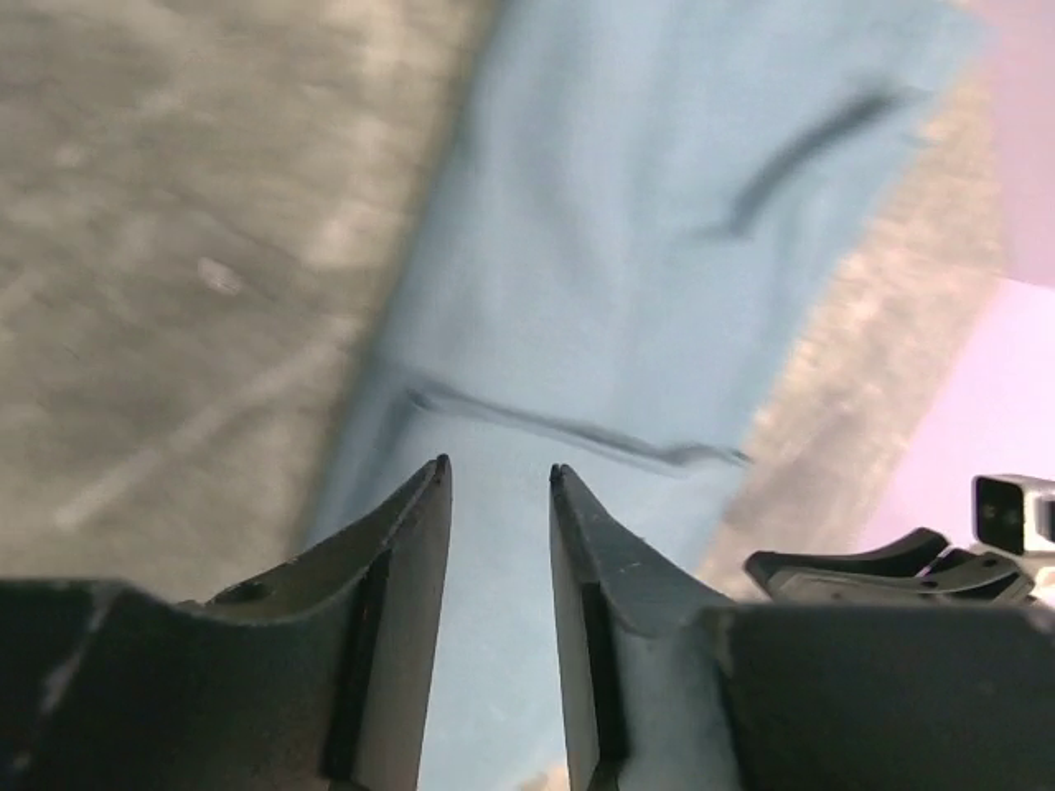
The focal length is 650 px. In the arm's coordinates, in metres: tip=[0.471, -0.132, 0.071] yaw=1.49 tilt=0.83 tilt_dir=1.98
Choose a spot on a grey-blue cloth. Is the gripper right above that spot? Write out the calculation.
Grey-blue cloth: pixel (668, 165)
Going straight down, the gripper lands at: (366, 385)
Gap right in the picture ≈ 0.130 m
Gap up in the picture ≈ 0.047 m
Picture right, in the arm's axes = (cos(yaw), sin(yaw)) = (cos(1.49), sin(1.49)) = (0.081, 0.997)
Picture up, in the arm's axes = (-sin(yaw), cos(yaw)) = (-0.997, 0.081)
Move = gap right × picture right + gap up × picture up = 0.130 × (0.081, 0.997) + 0.047 × (-0.997, 0.081) = (-0.036, 0.133) m
New position = tip + move = (0.471, -0.132) + (-0.036, 0.133) = (0.435, 0.001) m
Distance to move = √((-0.036)² + 0.133²) = 0.138 m
Lined up (within 0.02 m)? 0.138 ≥ 0.02, so no
